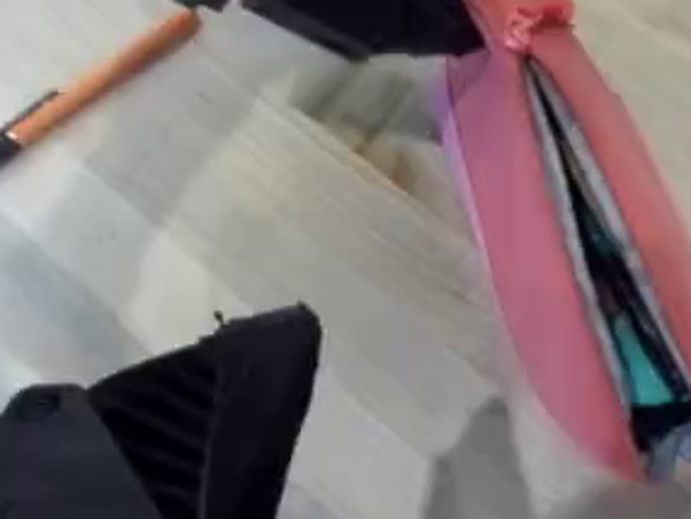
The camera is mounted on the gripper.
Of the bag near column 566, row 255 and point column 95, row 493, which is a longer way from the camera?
bag near column 566, row 255
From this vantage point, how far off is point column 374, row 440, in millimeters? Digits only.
415
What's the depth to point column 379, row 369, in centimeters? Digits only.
42
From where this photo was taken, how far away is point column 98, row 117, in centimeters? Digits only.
50
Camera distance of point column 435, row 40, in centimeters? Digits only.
35
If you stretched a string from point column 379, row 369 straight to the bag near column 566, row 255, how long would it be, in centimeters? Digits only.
13
